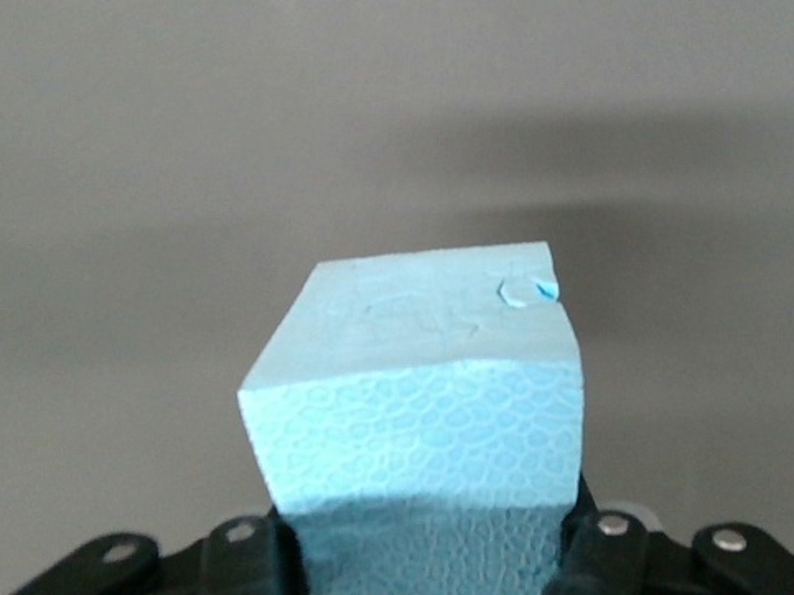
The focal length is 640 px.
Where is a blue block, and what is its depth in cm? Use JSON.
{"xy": [412, 394], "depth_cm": 11.0}
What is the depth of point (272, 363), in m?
0.114
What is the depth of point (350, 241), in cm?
32.5
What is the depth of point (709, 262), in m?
0.333
